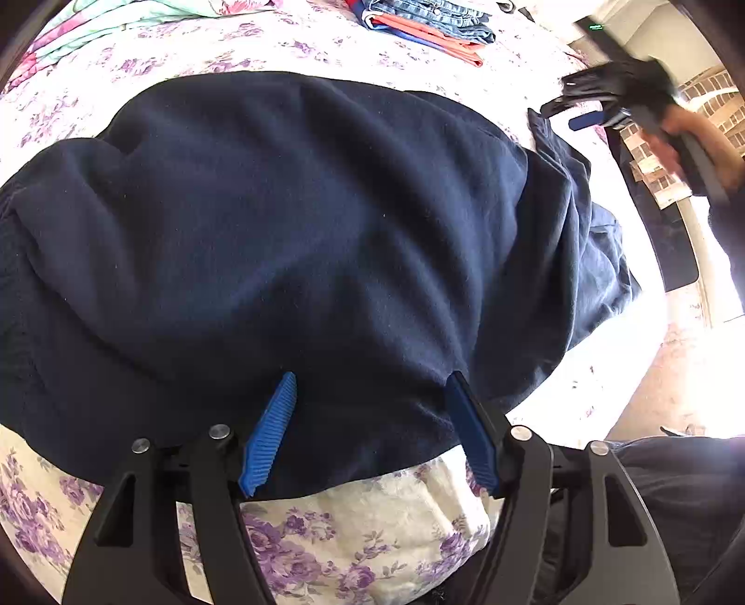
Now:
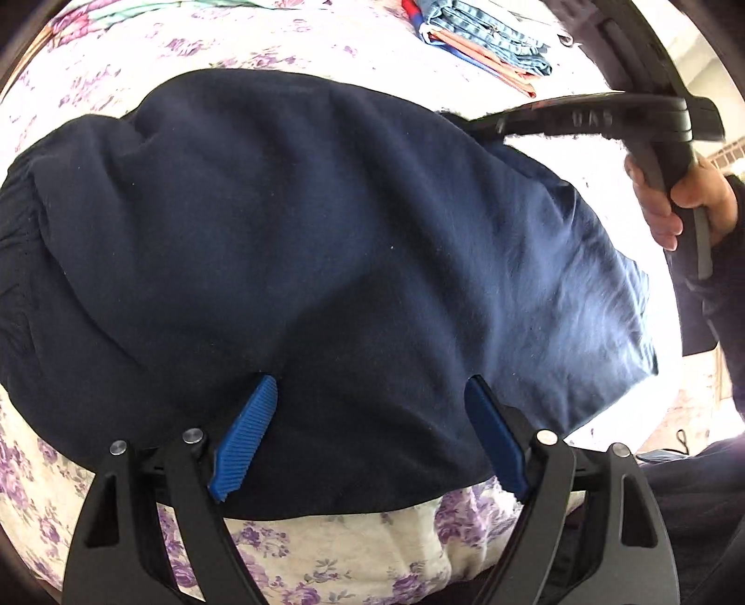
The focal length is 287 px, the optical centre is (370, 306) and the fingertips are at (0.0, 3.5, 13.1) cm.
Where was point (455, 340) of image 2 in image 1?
[450, 301]
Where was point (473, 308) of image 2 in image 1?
[463, 266]
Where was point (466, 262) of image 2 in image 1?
[453, 224]
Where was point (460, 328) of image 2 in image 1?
[454, 287]
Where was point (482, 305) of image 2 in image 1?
[470, 263]
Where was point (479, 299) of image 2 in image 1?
[466, 257]
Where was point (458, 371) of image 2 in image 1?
[456, 330]
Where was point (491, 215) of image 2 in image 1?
[467, 179]
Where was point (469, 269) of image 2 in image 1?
[455, 230]
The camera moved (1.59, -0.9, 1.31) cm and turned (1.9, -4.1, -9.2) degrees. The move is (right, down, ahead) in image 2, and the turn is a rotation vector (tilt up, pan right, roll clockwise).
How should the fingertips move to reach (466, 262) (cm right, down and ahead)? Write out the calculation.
Same point in image 1: (453, 224)
Lens distortion: too large to triangulate
Depth ≈ 13.7 cm
Right of the camera ≈ 4.8 cm
Down from the camera ≈ -2.2 cm
Offset = (right, down, depth) − fingertips = (4.8, -2.2, 13.7) − (0.0, 3.5, 13.1) = (4.8, -5.7, 0.6) cm
Between the fingers? no
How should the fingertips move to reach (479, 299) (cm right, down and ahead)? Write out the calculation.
Same point in image 1: (466, 257)
Lens distortion: too large to triangulate
Depth ≈ 14.0 cm
Right of the camera ≈ 5.6 cm
Down from the camera ≈ -0.4 cm
Offset = (right, down, depth) − fingertips = (5.6, -0.4, 14.0) − (0.0, 3.5, 13.1) = (5.6, -3.9, 0.9) cm
Between the fingers? no
